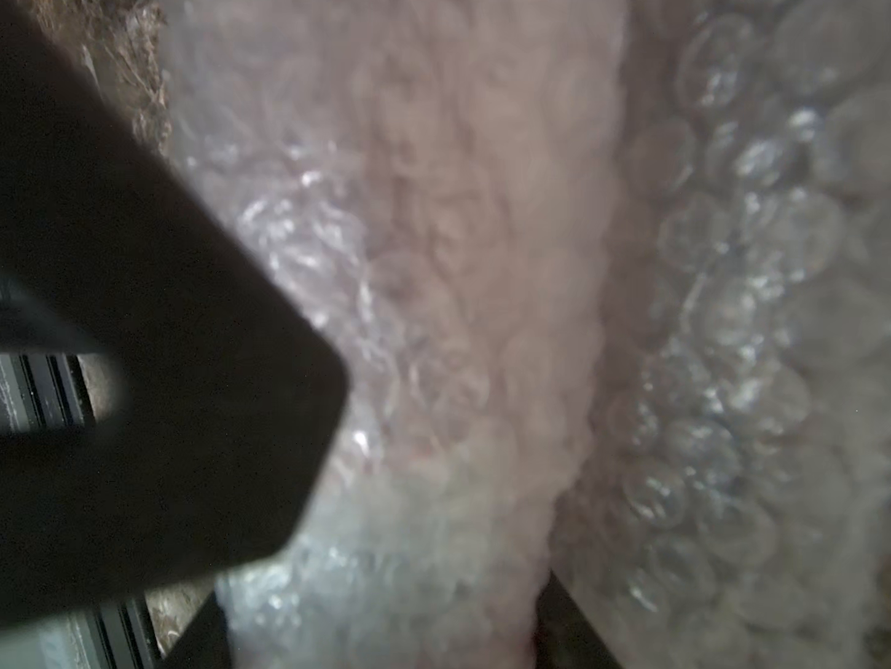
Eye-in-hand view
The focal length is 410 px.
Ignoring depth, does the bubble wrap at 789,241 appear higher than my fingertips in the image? yes
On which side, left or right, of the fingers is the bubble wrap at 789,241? right
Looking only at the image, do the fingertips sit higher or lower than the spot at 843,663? higher
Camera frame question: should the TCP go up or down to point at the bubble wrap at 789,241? up
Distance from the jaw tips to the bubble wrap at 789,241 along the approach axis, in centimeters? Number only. 0.6
